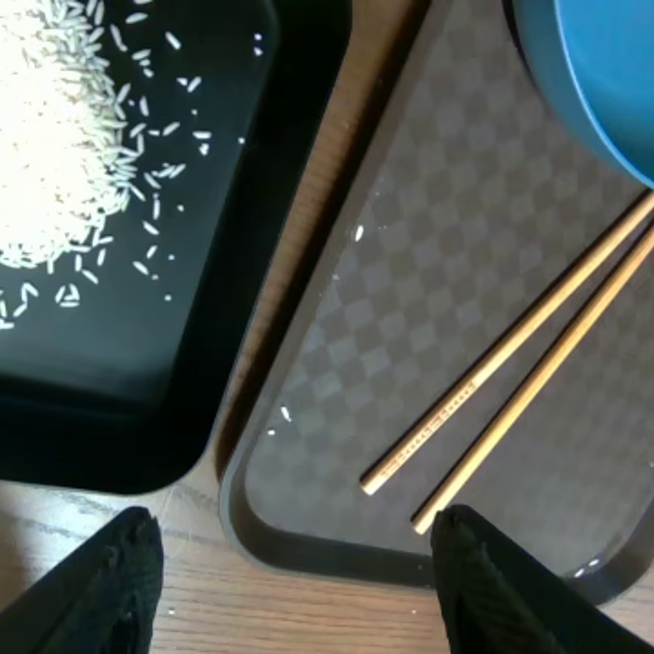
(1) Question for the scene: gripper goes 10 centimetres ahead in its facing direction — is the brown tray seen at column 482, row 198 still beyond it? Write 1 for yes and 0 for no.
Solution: 1
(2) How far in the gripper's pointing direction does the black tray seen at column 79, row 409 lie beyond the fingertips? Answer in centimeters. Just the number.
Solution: 12.2
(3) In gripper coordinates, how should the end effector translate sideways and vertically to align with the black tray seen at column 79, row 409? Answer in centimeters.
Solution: left 8.2 / down 5.8
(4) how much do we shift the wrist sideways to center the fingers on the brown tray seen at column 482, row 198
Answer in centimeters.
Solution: right 8.4
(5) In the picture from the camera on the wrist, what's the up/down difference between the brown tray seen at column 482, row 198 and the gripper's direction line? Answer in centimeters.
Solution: up 1.0
